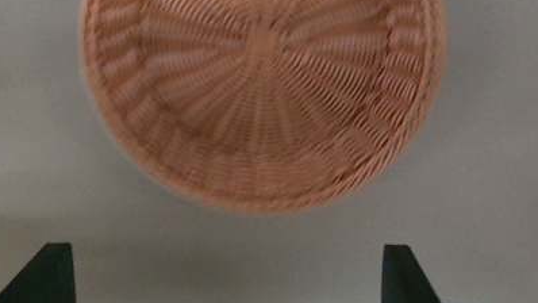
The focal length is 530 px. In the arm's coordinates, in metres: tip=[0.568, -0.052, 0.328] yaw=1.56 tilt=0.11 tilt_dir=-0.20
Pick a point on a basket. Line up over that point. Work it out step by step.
Basket: pixel (262, 16)
Going straight down, the gripper lands at: (262, 48)
Error right in the image ~ 0.001 m
Error up in the image ~ 0.029 m
Image right, in the arm's axes = (cos(yaw), sin(yaw)) = (cos(1.56), sin(1.56)) = (0.011, 1.000)
Image up, in the arm's axes = (-sin(yaw), cos(yaw)) = (-1.000, 0.011)
Move = error right * image right + error up * image up = 0.001 * (0.011, 1.000) + 0.029 * (-1.000, 0.011) = (-0.029, 0.001) m
Goal = tip + move = (0.568, -0.052) + (-0.029, 0.001) = (0.539, -0.051) m
Distance to move = sqrt((-0.029)**2 + 0.001**2) = 0.029 m
Lined up to begin with (within 0.02 m)? 0.029 >= 0.02, so no
